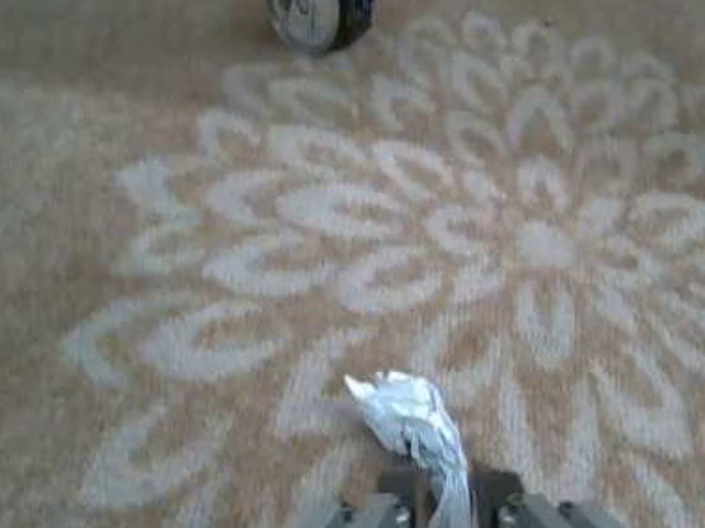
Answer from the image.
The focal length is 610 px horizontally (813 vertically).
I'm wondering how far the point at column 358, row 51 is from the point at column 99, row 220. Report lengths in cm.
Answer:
Best guess: 19.8 cm.
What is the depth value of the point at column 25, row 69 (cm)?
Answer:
Around 41.0 cm.
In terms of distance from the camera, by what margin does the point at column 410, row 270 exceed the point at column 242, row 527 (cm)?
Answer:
8.0 cm more distance.
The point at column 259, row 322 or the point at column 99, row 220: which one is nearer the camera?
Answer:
The point at column 259, row 322 is the nearer one.
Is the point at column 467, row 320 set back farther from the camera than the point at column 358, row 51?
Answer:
no
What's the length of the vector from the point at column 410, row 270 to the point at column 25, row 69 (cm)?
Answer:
approx 27.8 cm
